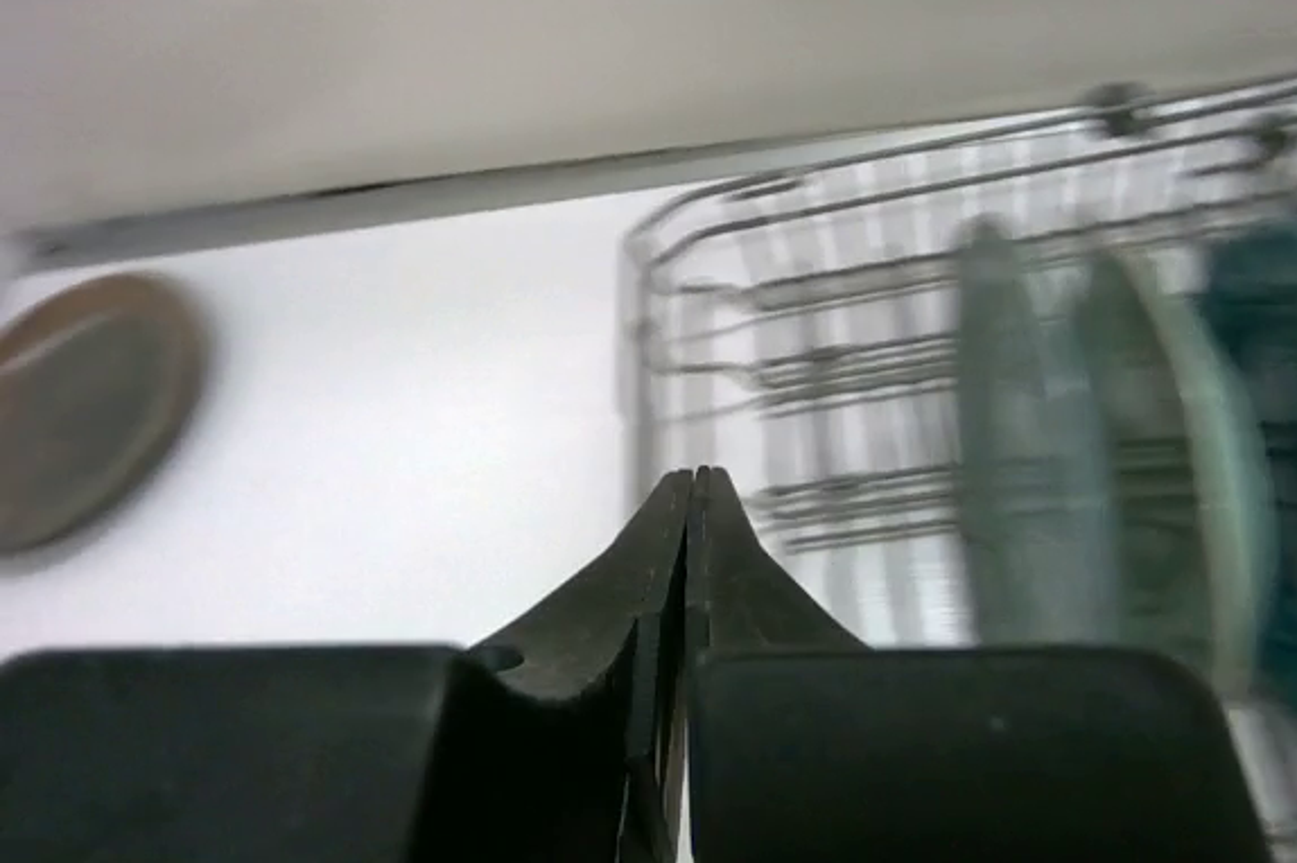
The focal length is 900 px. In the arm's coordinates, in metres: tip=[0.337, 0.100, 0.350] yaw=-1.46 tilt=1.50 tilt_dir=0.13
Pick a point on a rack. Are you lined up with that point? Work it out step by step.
Rack: at (785, 297)
Going straight down, the gripper lands at: (907, 815)
Gap right in the picture ≈ -0.040 m
Gap up in the picture ≈ 0.305 m
Picture right, in the arm's axes = (cos(yaw), sin(yaw)) = (cos(-1.46), sin(-1.46)) = (0.111, -0.994)
Picture up, in the arm's axes = (-sin(yaw), cos(yaw)) = (0.994, 0.111)
Move = gap right · picture right + gap up · picture up = -0.040 · (0.111, -0.994) + 0.305 · (0.994, 0.111) = (0.299, 0.074) m
New position = tip + move = (0.337, 0.100) + (0.299, 0.074) = (0.636, 0.174) m
Distance to move = √(0.299² + 0.074²) = 0.308 m
Lined up (within 0.02 m)? 0.308 ≥ 0.02, so no
